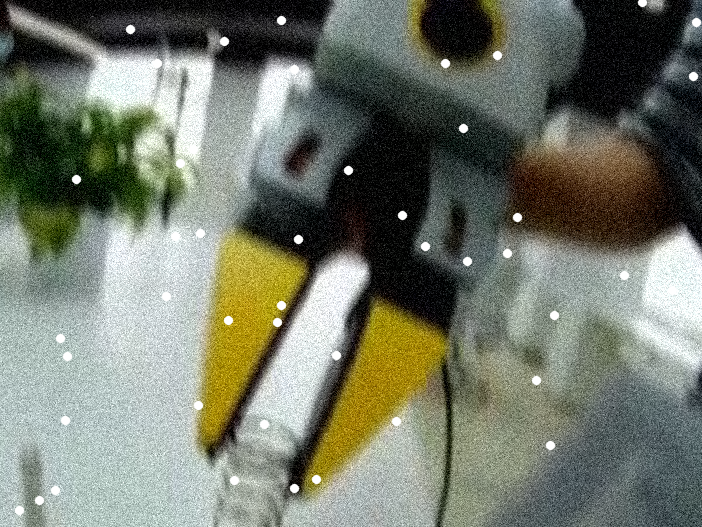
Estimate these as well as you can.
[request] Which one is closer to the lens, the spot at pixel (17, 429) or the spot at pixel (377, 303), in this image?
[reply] The spot at pixel (377, 303)
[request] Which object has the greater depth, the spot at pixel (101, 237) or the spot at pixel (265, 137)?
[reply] The spot at pixel (101, 237)
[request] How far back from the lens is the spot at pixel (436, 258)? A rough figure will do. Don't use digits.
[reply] Five inches
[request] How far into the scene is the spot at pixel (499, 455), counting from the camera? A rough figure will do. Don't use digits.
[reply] Ninety inches
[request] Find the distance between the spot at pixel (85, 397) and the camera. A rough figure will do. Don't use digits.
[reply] Fourteen inches
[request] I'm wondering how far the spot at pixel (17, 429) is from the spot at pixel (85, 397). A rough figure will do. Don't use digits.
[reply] Three inches
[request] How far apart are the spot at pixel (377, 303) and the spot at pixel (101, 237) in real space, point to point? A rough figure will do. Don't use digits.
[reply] Twenty-eight inches
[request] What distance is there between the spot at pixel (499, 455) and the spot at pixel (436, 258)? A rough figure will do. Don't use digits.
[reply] Ninety-six inches
